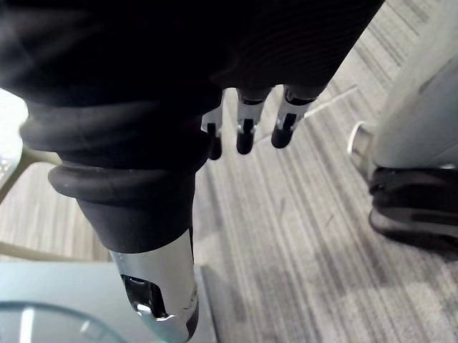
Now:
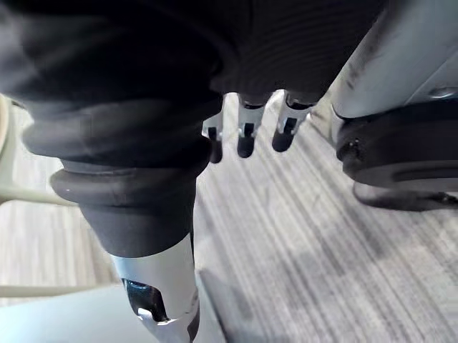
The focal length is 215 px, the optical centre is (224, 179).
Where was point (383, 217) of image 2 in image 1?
[393, 248]
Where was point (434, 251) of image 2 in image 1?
[435, 289]
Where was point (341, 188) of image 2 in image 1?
[357, 212]
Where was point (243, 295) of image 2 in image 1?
[240, 297]
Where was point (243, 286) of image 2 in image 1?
[242, 289]
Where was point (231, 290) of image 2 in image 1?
[229, 290]
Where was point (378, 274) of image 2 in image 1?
[378, 300]
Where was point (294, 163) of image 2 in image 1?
[315, 178]
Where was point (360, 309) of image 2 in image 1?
[355, 330]
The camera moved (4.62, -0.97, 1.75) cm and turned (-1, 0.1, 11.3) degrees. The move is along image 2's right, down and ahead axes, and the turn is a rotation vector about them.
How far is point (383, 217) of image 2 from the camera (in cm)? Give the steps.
Match in image 1: (393, 248)
Lens distortion: small
With the camera's turn undone = (393, 248) rotated by (1, -0.1, -11.3) degrees = (402, 210)
Parallax in x = 402 − 383 = 19 px
Pixels from centre = 402 − 224 = 178 px
Depth = (focal length × move right − pixels from centre × move ahead) ÷ parallax = (215 × 4.62 − 178 × 1.75) ÷ 19 = (993.3 − 311.5) ÷ 19 = 681.8 ÷ 19 = 35.9 cm
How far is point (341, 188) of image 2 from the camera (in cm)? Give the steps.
Match in image 1: (357, 212)
Lens distortion: small
With the camera's turn undone = (357, 212) rotated by (1, -0.1, -11.3) degrees = (360, 182)
Parallax in x = 360 − 341 = 19 px
Pixels from centre = 360 − 224 = 136 px
Depth = (focal length × move right − pixels from centre × move ahead) ÷ parallax = (215 × 4.62 − 136 × 1.75) ÷ 19 = (993.3 − 238) ÷ 19 = 755.3 ÷ 19 = 39.8 cm
